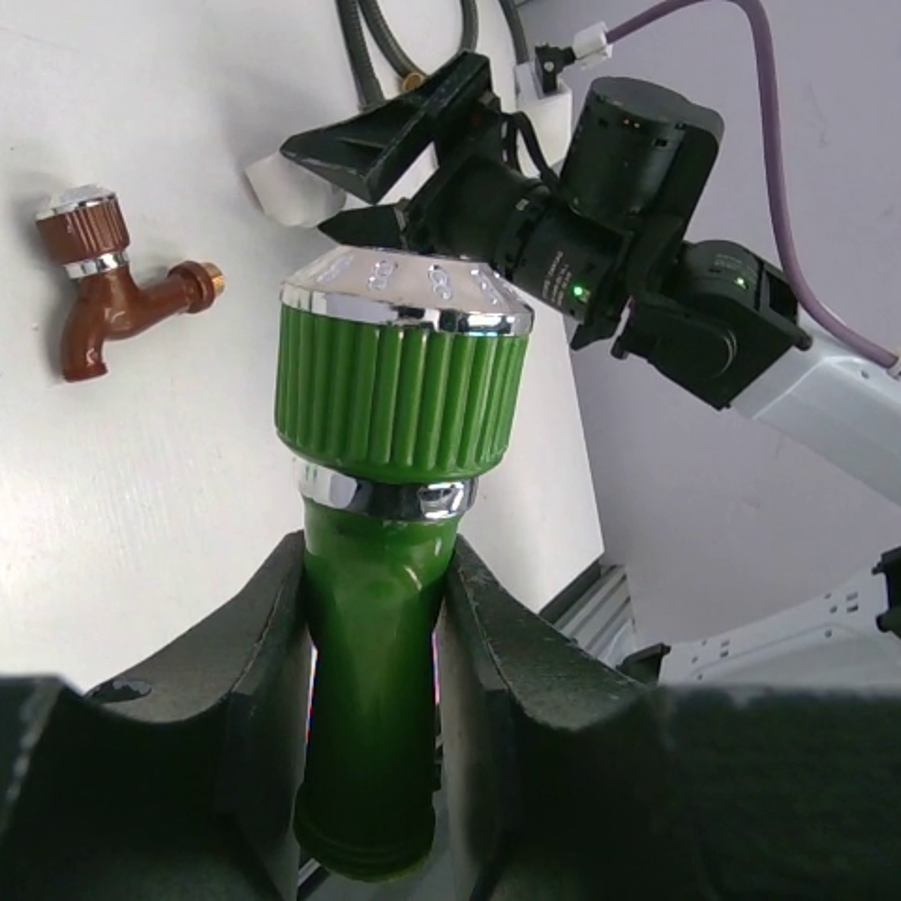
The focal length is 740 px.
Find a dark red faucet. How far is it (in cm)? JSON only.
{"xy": [83, 226], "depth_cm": 32.4}
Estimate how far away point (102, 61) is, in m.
0.381
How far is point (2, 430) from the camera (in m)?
0.318
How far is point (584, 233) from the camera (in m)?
0.386
